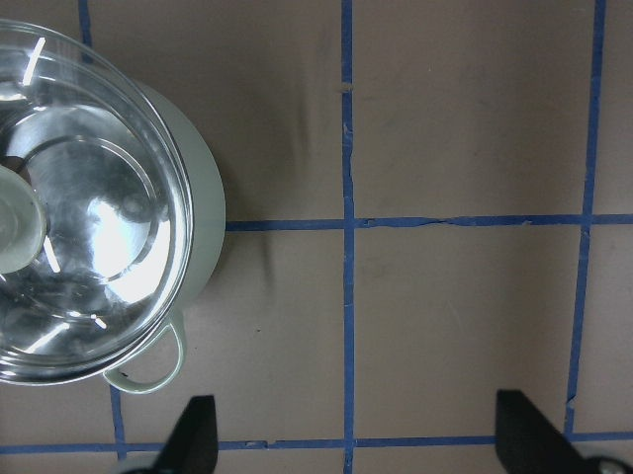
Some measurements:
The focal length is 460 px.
The lateral offset of the lid at (84, 138) from the gripper fingertips is 0.21m left.
Judging by eye, the lid at (84, 138) is 0.39m from the camera.
To bring the jaws onto the lid at (84, 138) vertically in the wrist view, the gripper should travel 0.12m up.
